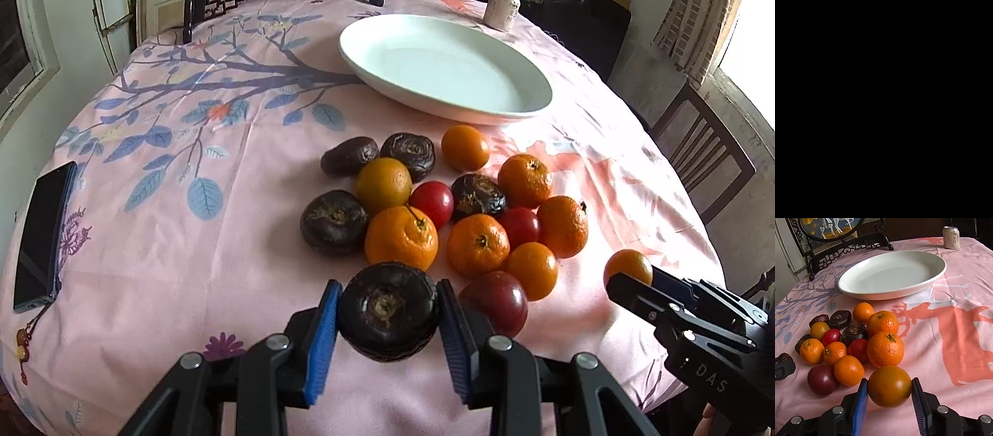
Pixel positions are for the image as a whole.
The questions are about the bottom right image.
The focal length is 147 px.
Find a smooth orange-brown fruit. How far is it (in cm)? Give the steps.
Position in the image: (890, 386)
Edge pixels: (868, 386), (911, 386)
Size in pixels = 911 - 868 = 43 px
True size ≈ 3.3 cm
Depth = focal length × true size / size in pixels = 147 × 3.3 / 43 = 11.3 cm
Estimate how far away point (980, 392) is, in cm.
12.9
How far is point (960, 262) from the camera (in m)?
0.330
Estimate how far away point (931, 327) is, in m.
0.205
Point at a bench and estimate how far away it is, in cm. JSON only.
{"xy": [988, 380], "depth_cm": 13.5}
